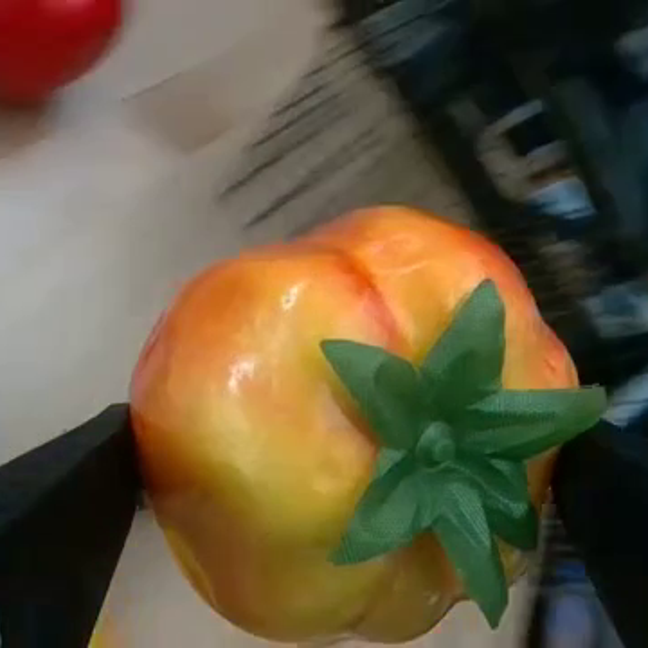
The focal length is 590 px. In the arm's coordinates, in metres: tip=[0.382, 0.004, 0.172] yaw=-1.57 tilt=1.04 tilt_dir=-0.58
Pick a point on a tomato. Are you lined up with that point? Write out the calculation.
Tomato: at (350, 423)
Where the gripper would land if lowered straight down: (327, 432)
Error right in the image ≈ -0.017 m (measured in the arm's xy plane; from this camera angle, the point appears right of the landing spot)
Error up in the image ≈ -0.006 m
Image right, in the arm's axes = (cos(yaw), sin(yaw)) = (cos(-1.57), sin(-1.57)) = (0.001, -1.000)
Image up, in the arm's axes = (-sin(yaw), cos(yaw)) = (1.000, 0.001)
Move = error right × image right + error up × image up = -0.017 × (0.001, -1.000) + (-0.006) × (1.000, 0.001) = (-0.006, 0.017) m
Target = tip + move = (0.382, 0.004) + (-0.006, 0.017) = (0.376, 0.021) m
Length of the move = √((-0.006)² + 0.017²) = 0.018 m
Lined up (within 0.02 m)? 0.018 < 0.02, so yes
